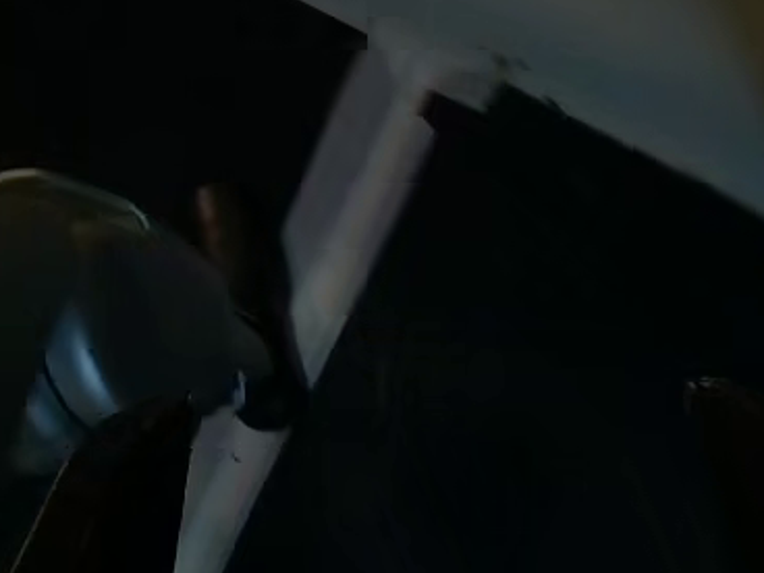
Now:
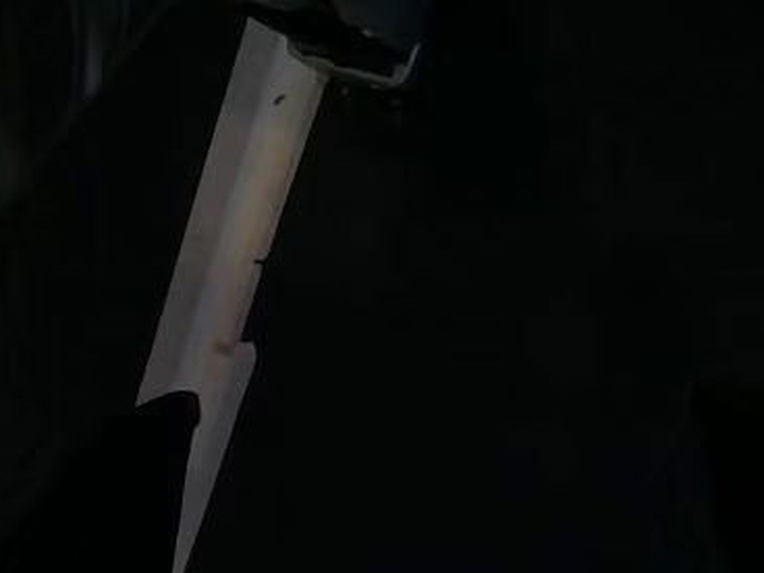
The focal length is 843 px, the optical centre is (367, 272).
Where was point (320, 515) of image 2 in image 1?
out of view
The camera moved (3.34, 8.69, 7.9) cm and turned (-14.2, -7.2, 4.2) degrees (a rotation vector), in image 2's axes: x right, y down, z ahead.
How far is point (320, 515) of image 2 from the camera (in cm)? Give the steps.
In image 1: out of view, so can't triangulate
Estimated depth ≈ 46.0 cm
